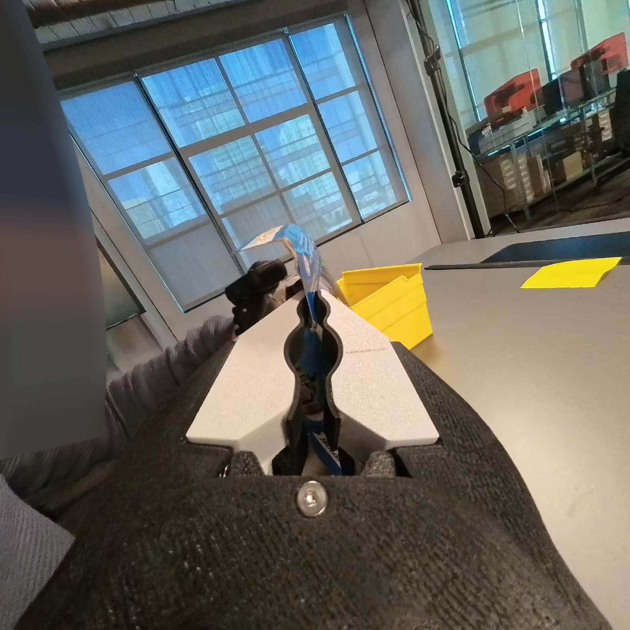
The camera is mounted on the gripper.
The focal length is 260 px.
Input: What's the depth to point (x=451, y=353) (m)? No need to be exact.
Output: 0.3 m
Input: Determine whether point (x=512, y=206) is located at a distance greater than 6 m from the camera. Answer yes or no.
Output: No
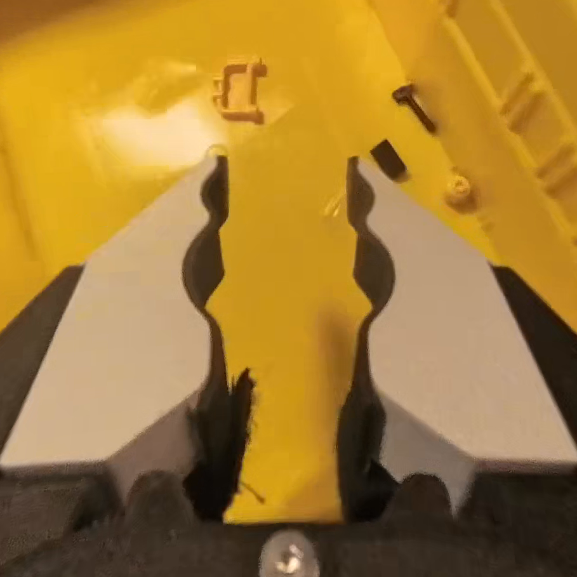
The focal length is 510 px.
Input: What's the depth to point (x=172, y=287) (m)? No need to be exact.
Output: 0.1 m
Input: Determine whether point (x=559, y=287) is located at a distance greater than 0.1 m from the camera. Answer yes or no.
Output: Yes
